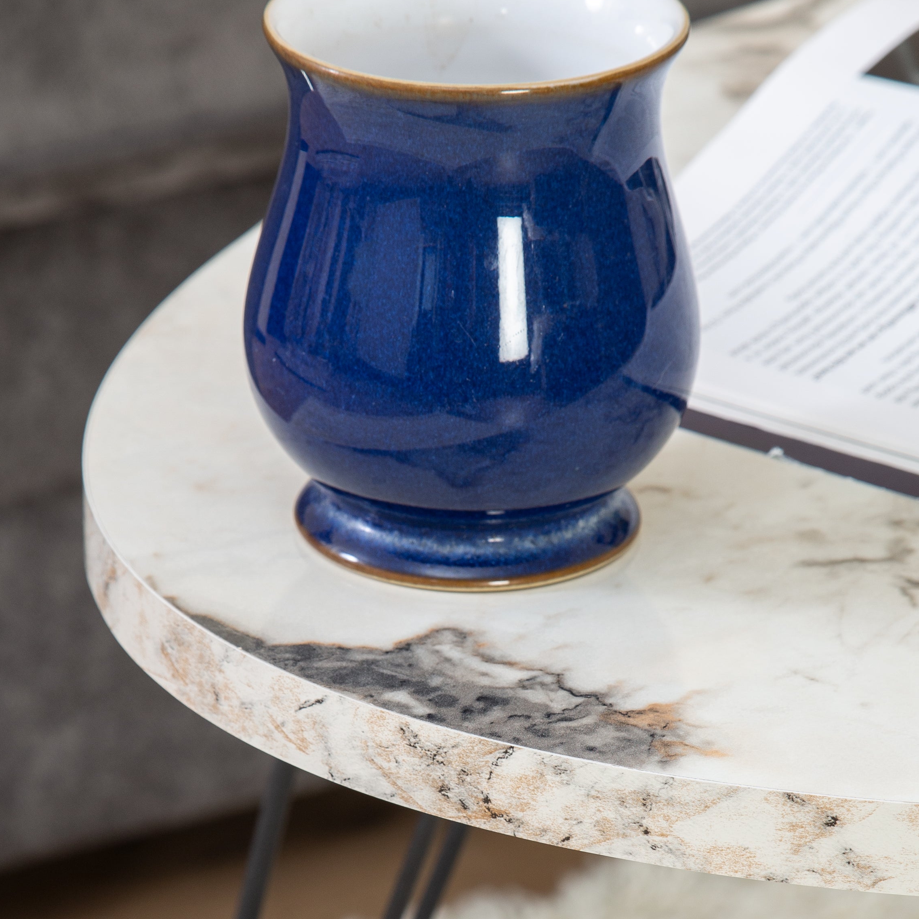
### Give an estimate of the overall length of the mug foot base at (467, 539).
6.4 cm

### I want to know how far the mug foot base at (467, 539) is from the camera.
54.2 cm

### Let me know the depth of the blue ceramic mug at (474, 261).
50.6 cm

